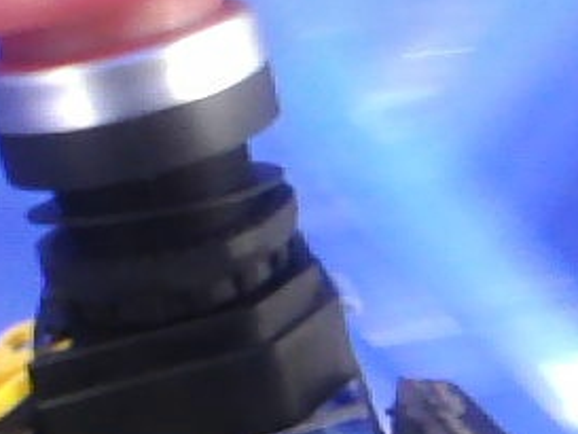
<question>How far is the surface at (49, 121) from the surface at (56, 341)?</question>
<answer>2.3 centimetres or so.</answer>
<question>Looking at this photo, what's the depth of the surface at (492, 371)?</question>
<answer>It's roughly 21.9 centimetres from the lens.</answer>
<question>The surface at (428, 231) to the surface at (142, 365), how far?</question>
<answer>approx 12.2 centimetres</answer>
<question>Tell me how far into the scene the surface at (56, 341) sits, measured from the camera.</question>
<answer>10.5 centimetres or so.</answer>
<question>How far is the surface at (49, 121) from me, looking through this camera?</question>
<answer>Close to 9.7 centimetres.</answer>
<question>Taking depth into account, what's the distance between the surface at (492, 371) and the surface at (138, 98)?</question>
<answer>About 14.2 centimetres.</answer>
